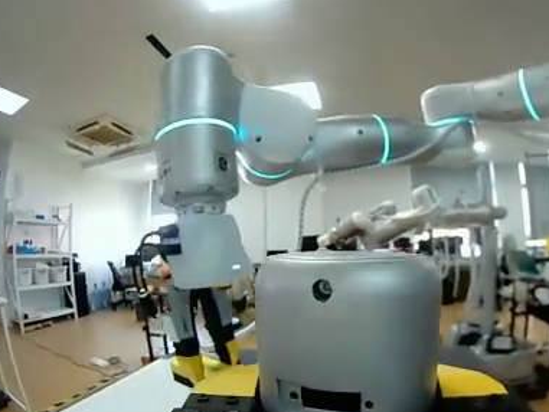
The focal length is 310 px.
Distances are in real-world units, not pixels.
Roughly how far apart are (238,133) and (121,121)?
3.890 m

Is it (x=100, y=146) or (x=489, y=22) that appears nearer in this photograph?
(x=489, y=22)

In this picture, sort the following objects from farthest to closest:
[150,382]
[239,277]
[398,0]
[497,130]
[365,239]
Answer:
[497,130]
[398,0]
[365,239]
[150,382]
[239,277]

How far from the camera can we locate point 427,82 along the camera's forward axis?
2.691 meters

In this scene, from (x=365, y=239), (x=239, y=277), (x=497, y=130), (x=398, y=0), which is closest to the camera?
(x=239, y=277)

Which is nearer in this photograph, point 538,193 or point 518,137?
point 518,137

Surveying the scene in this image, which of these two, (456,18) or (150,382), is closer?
(150,382)

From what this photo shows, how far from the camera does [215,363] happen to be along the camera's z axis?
0.364m

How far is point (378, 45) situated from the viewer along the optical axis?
223.0 centimetres

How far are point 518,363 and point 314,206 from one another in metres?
4.115

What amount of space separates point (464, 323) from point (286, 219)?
363.9 centimetres

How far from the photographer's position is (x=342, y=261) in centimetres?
7.0

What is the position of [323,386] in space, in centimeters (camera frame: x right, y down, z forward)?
(1.0, 4.4, 6.5)

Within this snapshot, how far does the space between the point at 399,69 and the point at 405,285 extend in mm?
3035

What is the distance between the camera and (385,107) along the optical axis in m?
3.388

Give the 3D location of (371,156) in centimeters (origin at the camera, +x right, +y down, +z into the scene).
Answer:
(15.9, -8.6, 49.2)

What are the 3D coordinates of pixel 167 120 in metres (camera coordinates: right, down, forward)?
(-0.125, -0.097, 0.325)

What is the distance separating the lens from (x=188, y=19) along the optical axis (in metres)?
1.935

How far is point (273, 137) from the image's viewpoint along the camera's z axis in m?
0.370

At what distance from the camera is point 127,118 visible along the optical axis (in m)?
3.502

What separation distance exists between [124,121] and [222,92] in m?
3.881

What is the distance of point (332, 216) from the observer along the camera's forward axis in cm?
504.2

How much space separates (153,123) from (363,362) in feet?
13.756
